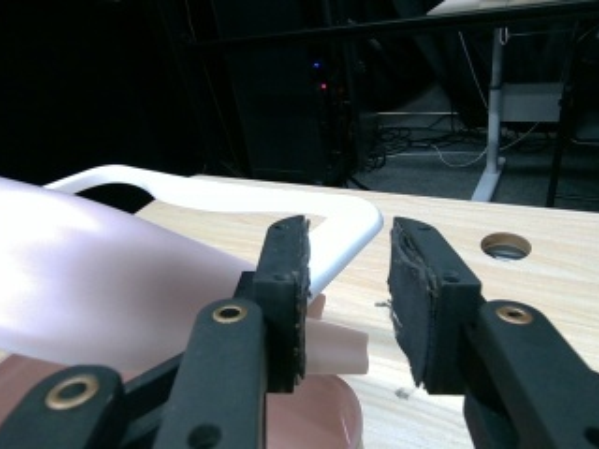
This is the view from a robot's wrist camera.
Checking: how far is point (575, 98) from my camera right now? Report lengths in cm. It's about 103.4 cm away.
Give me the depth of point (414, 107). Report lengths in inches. It's roughly 84.1 in from the lens.
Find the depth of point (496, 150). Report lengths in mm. Approximately 1579 mm.
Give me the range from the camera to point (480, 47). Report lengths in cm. Maybe 161.3 cm.
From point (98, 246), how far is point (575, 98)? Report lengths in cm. My estimate is 125.8 cm.
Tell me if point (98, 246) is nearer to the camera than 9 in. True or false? True.
